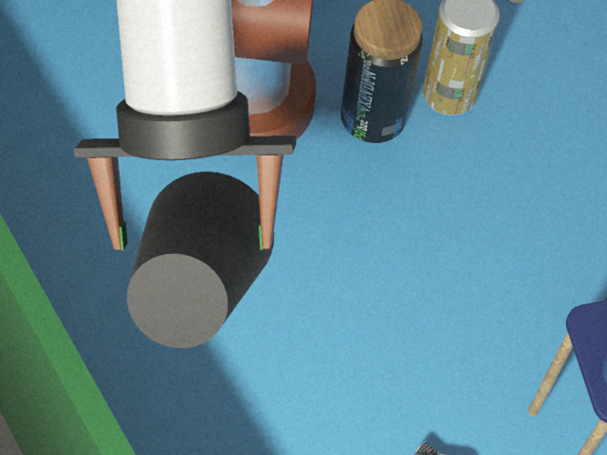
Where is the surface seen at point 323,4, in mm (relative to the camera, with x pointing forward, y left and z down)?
(1411, -20, -222)

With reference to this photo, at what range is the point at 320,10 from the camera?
4.616ft

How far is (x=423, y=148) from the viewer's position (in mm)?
1336

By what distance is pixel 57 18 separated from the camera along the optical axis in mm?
1388

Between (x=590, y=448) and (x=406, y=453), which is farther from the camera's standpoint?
(x=406, y=453)

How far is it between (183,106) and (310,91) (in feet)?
1.714

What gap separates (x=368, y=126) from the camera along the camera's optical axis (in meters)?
1.306

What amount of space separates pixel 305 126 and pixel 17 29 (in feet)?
0.987

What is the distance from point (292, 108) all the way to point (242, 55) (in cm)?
11.3

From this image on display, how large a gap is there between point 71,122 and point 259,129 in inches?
7.13

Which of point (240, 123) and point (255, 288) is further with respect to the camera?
point (255, 288)

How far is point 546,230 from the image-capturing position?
1.299m

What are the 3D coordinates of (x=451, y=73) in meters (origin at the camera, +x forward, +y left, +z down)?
(1.291, -0.135, -0.140)

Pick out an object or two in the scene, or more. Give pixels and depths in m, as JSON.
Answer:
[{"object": "can", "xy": [459, 54], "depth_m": 1.264}]

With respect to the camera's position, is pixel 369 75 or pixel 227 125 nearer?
pixel 227 125

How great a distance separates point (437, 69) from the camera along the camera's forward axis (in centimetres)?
130.0

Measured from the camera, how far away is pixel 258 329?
1.239 meters

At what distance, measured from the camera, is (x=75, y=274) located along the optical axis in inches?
49.47
